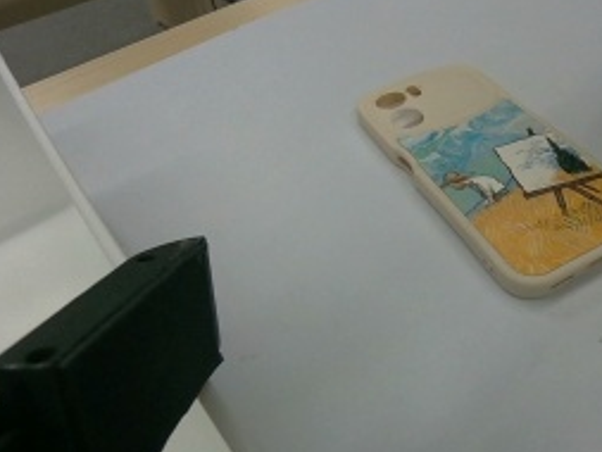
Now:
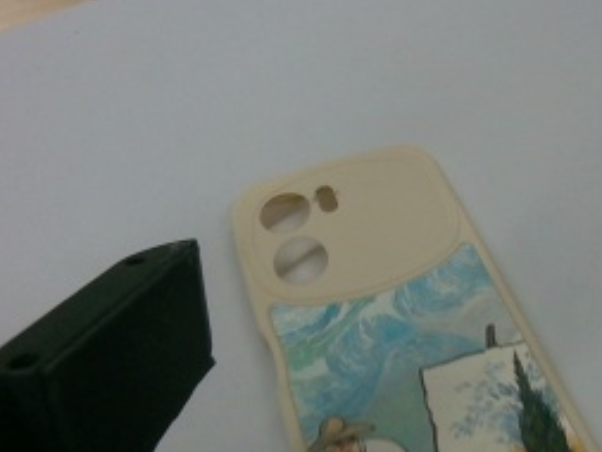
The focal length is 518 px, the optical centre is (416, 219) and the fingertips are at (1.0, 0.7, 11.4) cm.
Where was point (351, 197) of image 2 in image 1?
[428, 88]
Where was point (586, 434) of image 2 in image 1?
[596, 161]
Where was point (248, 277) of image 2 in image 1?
[378, 130]
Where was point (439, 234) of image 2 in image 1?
[486, 97]
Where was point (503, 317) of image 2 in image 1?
[535, 124]
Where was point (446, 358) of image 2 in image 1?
[507, 142]
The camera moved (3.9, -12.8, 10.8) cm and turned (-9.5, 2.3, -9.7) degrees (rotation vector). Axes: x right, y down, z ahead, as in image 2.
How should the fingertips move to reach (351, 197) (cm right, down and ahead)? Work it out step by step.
In image 1: (428, 88)
Lens distortion: small
With the camera's turn undone = (428, 88) rotated by (9.5, -2.3, 9.7) degrees = (438, -5)
Parallax in y = -5 - 197 = -202 px
Pixels from centre = -5 - 219 = -224 px
Depth = (focal length * move down - pixels from centre * move ahead) / parallax = (518 * (-12.8) - (-224) * 10.8) / (-202) = (-6630.4 - (-2419.2)) / (-202) = -4211.2 / (-202) = 20.8 cm
Right of the camera = (x - centre x) * depth / focal length = (351 - 416) * 20.8 / 518 = -2.6 cm
Down from the camera = (y - centre y) * depth / focal length = (197 - 219) * 20.8 / 518 = -0.9 cm
Offset = (right, down, depth) - fingertips = (-2.6, -0.9, 20.8) - (1.0, 0.7, 11.4) = (-3.6, -1.6, 9.4) cm
Between the fingers? no
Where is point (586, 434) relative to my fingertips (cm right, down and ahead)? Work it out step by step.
In image 1: (596, 161)
Lens distortion: small
With the camera's turn undone = (596, 161) rotated by (9.5, -2.3, 9.7) degrees = (592, 104)
Parallax in y = 104 - 434 = -330 px
Pixels from centre = 104 - 219 = -115 px
Depth = (focal length * move down - pixels from centre * move ahead) / parallax = (518 * (-12.8) - (-115) * 10.8) / (-330) = (-6630.4 - (-1242)) / (-330) = -5388.4 / (-330) = 16.3 cm
Right of the camera = (x - centre x) * depth / focal length = (586 - 416) * 16.3 / 518 = 5.3 cm
Down from the camera = (y - centre y) * depth / focal length = (434 - 219) * 16.3 / 518 = 6.8 cm
Offset = (right, down, depth) - fingertips = (5.3, 6.8, 16.3) - (1.0, 0.7, 11.4) = (4.3, 6.1, 4.9) cm
Between the fingers? no
